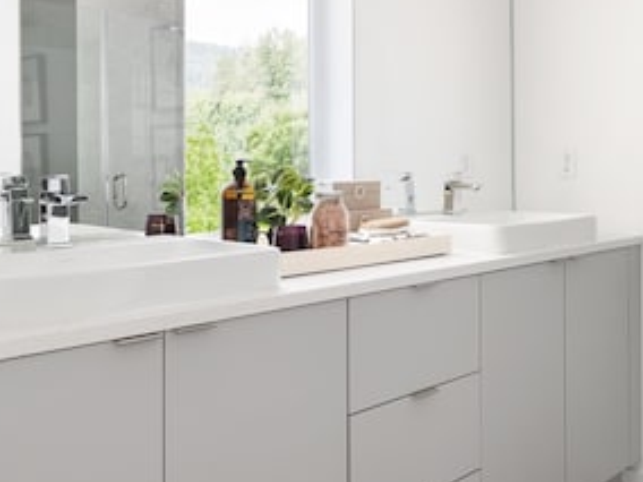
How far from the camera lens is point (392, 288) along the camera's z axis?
5.90 feet

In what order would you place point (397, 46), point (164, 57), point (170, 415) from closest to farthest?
point (170, 415) < point (164, 57) < point (397, 46)

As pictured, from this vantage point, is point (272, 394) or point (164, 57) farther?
point (164, 57)

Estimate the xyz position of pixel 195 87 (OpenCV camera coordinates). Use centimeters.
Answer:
(-34, -43, 226)

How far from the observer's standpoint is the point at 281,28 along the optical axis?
247 centimetres

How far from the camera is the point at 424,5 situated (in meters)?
2.68

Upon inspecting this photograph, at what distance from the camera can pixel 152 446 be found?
1434mm

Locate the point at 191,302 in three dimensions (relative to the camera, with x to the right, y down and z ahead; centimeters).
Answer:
(-23, 11, 150)

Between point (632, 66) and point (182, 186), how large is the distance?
1591mm

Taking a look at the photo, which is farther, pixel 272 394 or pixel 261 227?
pixel 261 227

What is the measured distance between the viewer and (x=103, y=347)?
136 centimetres

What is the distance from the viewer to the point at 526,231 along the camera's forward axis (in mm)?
2229

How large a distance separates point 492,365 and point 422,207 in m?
0.80

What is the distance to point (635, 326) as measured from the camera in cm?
268

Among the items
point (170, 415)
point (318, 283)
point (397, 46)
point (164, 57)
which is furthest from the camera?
point (397, 46)

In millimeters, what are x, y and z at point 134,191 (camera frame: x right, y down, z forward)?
(-449, -128, 2033)

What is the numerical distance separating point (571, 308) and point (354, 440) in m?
0.94

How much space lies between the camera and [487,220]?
2664 millimetres

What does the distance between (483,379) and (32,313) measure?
1.17 metres

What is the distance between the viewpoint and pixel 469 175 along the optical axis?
2.88 m

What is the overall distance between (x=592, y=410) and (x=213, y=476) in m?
1.43

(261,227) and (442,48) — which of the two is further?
(442,48)

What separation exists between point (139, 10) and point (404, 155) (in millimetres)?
1014
